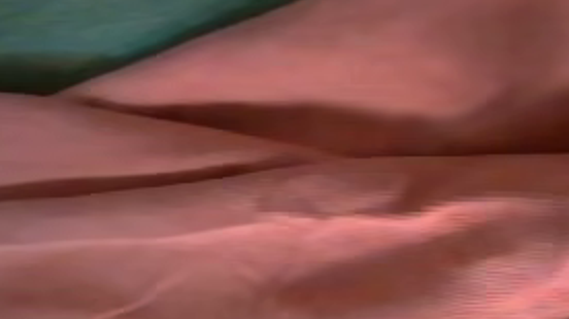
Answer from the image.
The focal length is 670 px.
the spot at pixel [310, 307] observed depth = 14.4cm
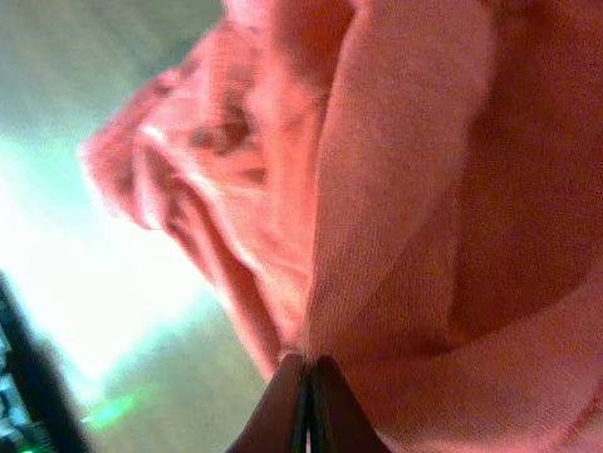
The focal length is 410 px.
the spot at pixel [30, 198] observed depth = 35.3cm
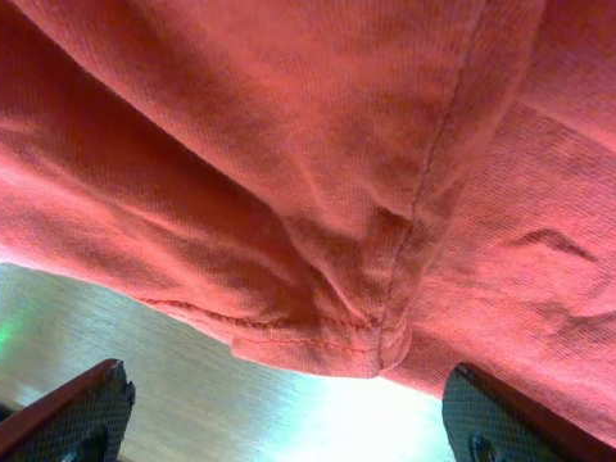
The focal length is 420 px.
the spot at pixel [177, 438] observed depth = 25.0cm
